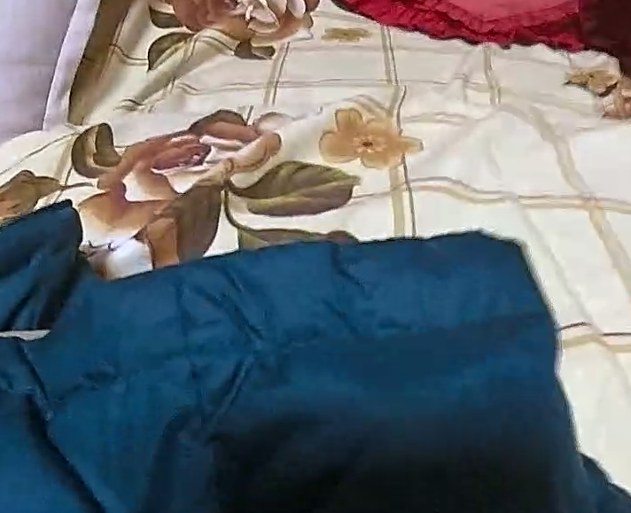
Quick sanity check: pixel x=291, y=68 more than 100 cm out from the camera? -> no
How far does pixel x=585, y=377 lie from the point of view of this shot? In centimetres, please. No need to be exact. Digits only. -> 18
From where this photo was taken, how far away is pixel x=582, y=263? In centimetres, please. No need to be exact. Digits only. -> 23
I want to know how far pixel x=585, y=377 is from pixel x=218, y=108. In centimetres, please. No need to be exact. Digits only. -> 36
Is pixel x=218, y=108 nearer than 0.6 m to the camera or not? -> yes
